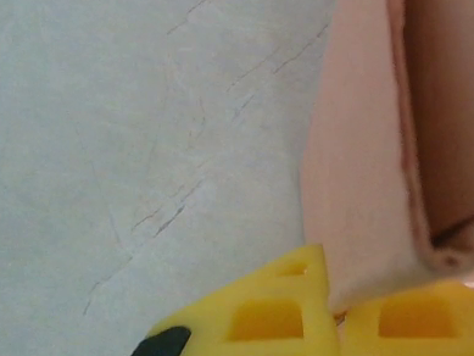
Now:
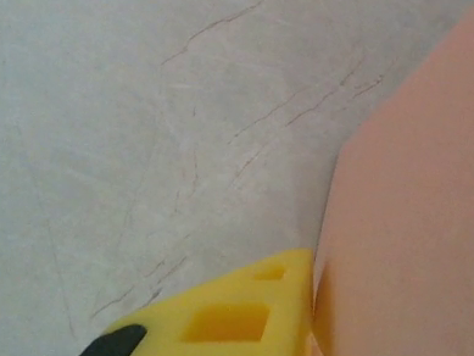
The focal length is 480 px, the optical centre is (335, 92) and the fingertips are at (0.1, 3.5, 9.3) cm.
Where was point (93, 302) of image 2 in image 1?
[132, 218]
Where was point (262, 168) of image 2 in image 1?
[257, 108]
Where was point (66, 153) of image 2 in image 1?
[99, 108]
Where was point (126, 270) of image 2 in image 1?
[155, 193]
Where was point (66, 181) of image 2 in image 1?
[101, 130]
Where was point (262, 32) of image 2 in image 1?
[248, 0]
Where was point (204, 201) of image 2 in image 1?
[211, 137]
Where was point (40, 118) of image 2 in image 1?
[76, 84]
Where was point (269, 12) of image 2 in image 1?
out of view
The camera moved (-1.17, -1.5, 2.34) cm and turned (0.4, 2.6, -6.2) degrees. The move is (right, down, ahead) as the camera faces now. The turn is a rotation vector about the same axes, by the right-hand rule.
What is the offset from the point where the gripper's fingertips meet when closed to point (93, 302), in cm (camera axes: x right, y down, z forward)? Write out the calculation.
Match in image 1: (132, 218)
Lens distortion: small
With the camera's turn undone = (132, 218) rotated by (-0.4, -2.6, 6.2) degrees = (92, 200)
Disparity in y = 200 - 302 = -102 px
Pixels from centre = 200 - 92 = 108 px
Depth = (focal length * move down - pixels from centre * move ahead) / disparity = (480 * (-1.5) - 108 * 2.34) / (-102) = (-720 - 252.72) / (-102) = -972.72 / (-102) = 9.5 cm
Right of the camera = (x - centre x) * depth / focal length = (93 - 335) * 9.5 / 480 = -4.8 cm
Down from the camera = (y - centre y) * depth / focal length = (302 - 92) * 9.5 / 480 = 4.2 cm
From the fingertips = (right, down, depth) - fingertips = (-4.8, 4.2, 9.5) - (0.1, 3.5, 9.3) = (-4.9, 0.7, 0.2) cm
Between the fingers? maybe
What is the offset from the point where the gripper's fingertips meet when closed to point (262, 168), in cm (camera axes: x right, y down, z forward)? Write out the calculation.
Match in image 1: (257, 108)
Lens distortion: small
With the camera's turn undone = (257, 108) rotated by (-0.4, -2.6, 6.2) degrees = (233, 102)
Disparity in y = 102 - 168 = -66 px
Pixels from centre = 102 - 92 = 10 px
Depth = (focal length * move down - pixels from centre * move ahead) / disparity = (480 * (-1.5) - 10 * 2.34) / (-66) = (-720 - 23.4) / (-66) = -743.4 / (-66) = 11.3 cm
Right of the camera = (x - centre x) * depth / focal length = (262 - 335) * 11.3 / 480 = -1.7 cm
Down from the camera = (y - centre y) * depth / focal length = (168 - 92) * 11.3 / 480 = 1.8 cm
From the fingertips = (right, down, depth) - fingertips = (-1.7, 1.8, 11.3) - (0.1, 3.5, 9.3) = (-1.8, -1.7, 2.0) cm
Between the fingers? no
